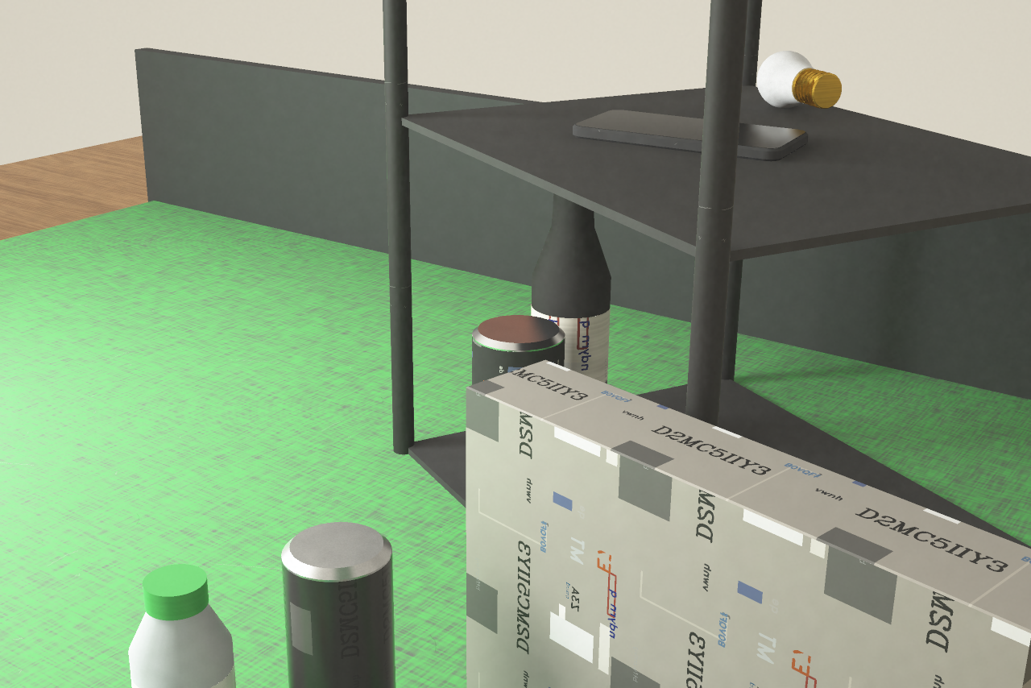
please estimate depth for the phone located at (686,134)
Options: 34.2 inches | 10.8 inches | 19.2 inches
34.2 inches
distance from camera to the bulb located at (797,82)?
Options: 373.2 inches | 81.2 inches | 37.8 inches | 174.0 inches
37.8 inches
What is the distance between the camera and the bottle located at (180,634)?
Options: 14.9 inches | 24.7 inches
24.7 inches
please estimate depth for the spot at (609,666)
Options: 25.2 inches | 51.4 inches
25.2 inches
